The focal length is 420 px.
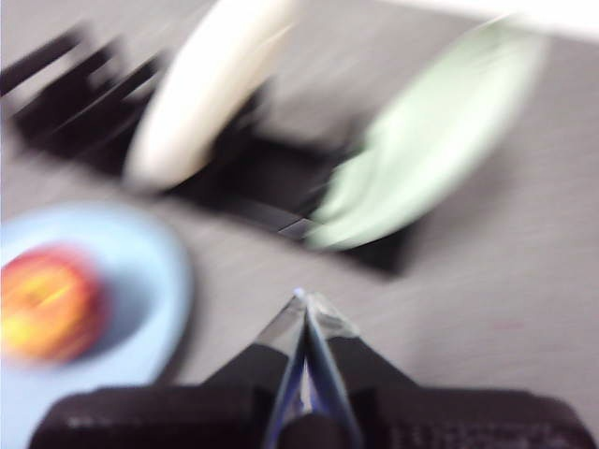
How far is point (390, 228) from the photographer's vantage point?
26.0 cm

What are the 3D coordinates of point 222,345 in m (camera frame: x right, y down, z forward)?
(-0.062, 0.090, 0.310)

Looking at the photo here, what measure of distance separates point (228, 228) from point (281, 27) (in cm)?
17.2

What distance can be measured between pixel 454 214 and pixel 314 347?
0.324m

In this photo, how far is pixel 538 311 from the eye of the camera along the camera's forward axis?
0.334 meters

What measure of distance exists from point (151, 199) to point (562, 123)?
0.461 meters

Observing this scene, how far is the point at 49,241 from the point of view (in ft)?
1.161

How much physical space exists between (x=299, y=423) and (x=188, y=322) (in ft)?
0.865

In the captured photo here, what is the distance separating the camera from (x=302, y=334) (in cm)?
11.1

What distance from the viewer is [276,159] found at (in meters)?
0.433

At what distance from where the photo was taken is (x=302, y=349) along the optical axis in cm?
11.3

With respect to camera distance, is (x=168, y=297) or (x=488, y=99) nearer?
(x=488, y=99)

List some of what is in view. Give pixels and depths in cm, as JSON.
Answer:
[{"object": "plate", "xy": [160, 282], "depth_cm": 33.0}, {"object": "apple", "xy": [46, 301], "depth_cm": 25.9}]

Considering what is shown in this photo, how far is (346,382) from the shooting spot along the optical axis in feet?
0.264

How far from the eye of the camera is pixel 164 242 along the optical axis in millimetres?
341

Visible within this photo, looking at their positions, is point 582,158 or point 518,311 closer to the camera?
point 518,311

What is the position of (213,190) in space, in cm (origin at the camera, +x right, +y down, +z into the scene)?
(-8.2, -2.9, 37.1)

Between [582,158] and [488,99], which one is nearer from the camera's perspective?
[488,99]
